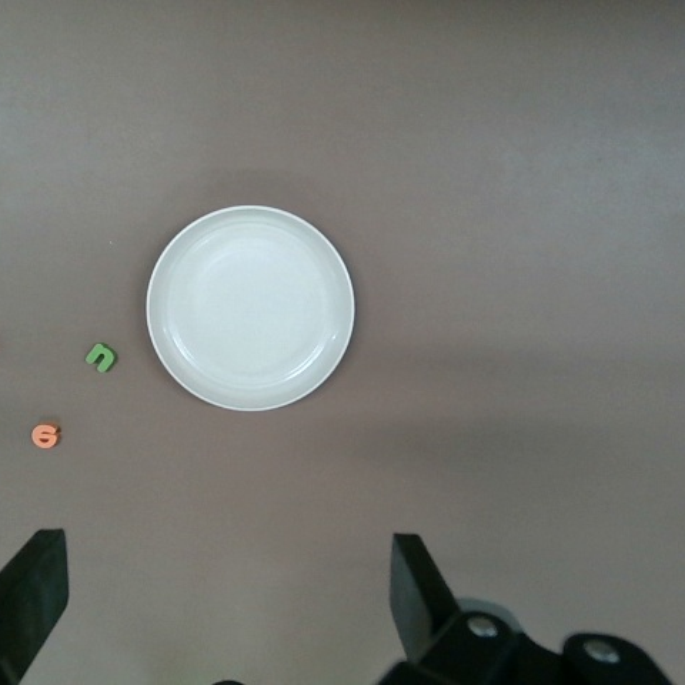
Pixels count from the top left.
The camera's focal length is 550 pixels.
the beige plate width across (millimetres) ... 200
